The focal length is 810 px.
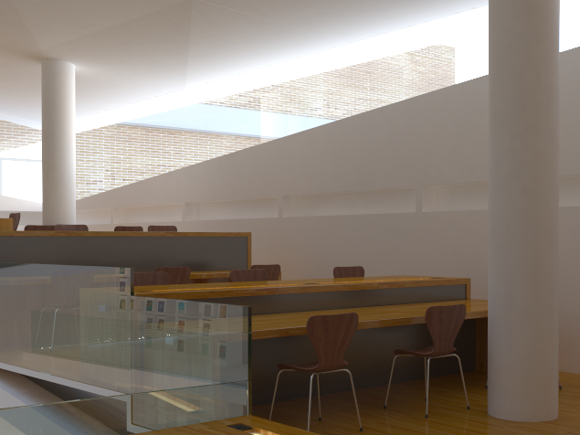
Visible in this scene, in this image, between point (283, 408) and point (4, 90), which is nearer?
point (283, 408)

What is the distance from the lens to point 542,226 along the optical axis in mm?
4933

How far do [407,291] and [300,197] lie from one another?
11.8ft

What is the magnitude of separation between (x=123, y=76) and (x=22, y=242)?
4.33 metres

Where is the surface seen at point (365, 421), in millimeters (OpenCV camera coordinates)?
(462, 1243, 4889)

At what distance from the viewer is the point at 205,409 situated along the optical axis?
3895 mm

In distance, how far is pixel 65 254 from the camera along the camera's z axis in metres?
7.57

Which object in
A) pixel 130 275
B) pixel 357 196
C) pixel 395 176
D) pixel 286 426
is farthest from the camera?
pixel 357 196

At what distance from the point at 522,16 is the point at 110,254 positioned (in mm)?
4561

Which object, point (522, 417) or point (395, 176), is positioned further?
point (395, 176)

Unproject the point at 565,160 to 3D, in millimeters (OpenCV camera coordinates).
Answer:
(2295, -472, 6811)

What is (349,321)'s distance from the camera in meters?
4.60

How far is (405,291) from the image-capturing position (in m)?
6.38

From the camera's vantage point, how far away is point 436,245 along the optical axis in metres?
7.87

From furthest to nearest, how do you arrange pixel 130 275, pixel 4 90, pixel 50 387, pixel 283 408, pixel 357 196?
pixel 4 90, pixel 357 196, pixel 50 387, pixel 283 408, pixel 130 275

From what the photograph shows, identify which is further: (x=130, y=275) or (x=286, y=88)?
(x=286, y=88)

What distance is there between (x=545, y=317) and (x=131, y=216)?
916 centimetres

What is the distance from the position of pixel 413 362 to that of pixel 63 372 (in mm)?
2672

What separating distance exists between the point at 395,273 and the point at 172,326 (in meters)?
4.13

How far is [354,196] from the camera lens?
9077 mm

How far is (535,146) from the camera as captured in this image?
16.2ft

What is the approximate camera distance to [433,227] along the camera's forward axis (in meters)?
7.90

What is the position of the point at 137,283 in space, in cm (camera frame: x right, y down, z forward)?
(-116, 51, 614)
